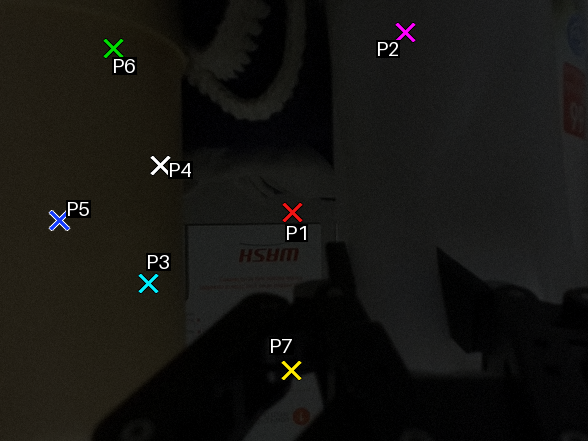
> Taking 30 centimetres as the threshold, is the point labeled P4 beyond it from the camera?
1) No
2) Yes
1) No
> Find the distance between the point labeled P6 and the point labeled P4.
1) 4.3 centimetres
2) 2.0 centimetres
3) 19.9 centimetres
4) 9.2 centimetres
1) 4.3 centimetres
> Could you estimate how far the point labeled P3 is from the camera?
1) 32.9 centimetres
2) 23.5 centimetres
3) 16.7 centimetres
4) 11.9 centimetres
3) 16.7 centimetres
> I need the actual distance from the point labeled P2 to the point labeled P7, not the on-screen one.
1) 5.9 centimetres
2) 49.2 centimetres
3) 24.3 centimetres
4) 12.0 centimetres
4) 12.0 centimetres
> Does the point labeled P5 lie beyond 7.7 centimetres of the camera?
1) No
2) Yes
2) Yes
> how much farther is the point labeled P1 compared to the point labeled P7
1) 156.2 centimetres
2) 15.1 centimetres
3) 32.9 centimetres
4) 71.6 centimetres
4) 71.6 centimetres
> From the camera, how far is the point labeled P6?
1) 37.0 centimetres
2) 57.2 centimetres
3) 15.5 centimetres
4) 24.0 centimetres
3) 15.5 centimetres
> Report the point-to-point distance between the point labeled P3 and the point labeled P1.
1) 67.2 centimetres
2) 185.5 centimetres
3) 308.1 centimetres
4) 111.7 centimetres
1) 67.2 centimetres
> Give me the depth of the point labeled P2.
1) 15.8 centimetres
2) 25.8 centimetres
1) 15.8 centimetres
